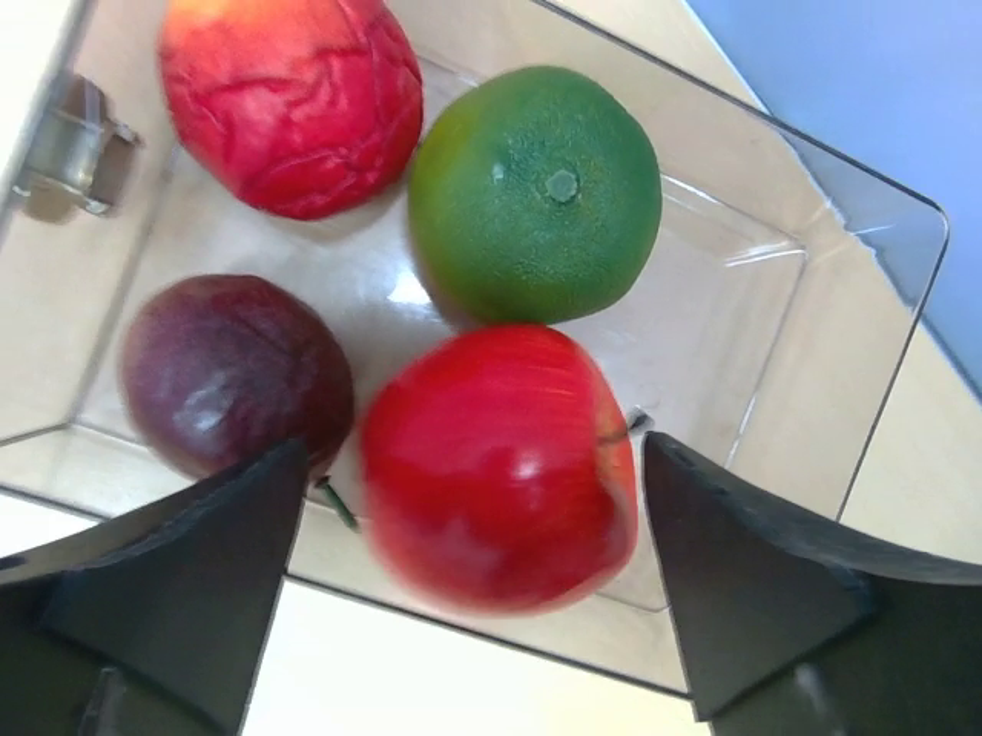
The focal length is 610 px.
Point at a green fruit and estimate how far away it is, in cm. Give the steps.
Position in the image: (534, 192)
Edge pixels: (409, 197), (661, 192)
Apparent span = √((661 − 409)² + (197 − 192)²) = 252 px
Real span ≈ 6.9 cm
Depth = focal length × real span ÷ apparent span = 610 × 6.9 ÷ 252 = 16.7 cm
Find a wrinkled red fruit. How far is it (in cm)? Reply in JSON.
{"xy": [292, 100], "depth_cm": 13.6}
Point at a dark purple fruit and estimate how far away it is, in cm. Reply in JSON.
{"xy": [230, 376], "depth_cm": 14.6}
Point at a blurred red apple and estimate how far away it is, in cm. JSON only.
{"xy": [499, 468], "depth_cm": 12.7}
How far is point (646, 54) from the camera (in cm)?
21.5
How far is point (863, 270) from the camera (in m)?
0.241
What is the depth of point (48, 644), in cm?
6.4
